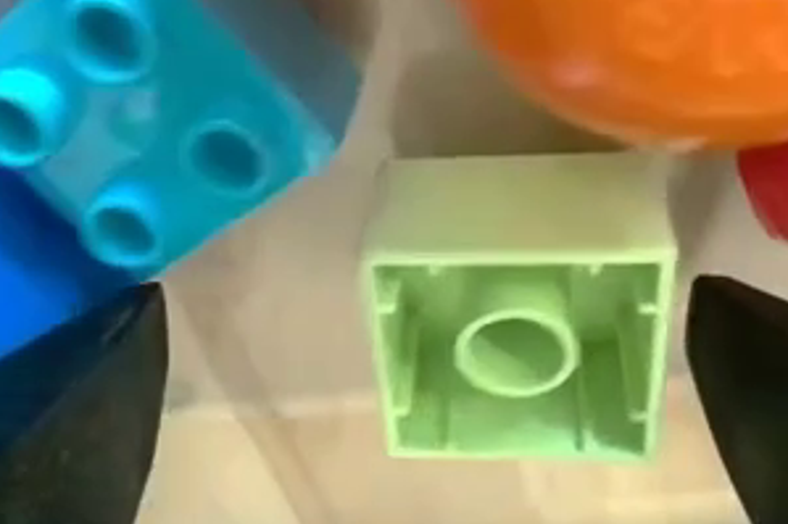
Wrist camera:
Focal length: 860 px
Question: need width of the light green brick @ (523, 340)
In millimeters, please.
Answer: roughly 32mm

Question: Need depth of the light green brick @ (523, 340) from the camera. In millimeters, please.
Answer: Estimated at 101mm.

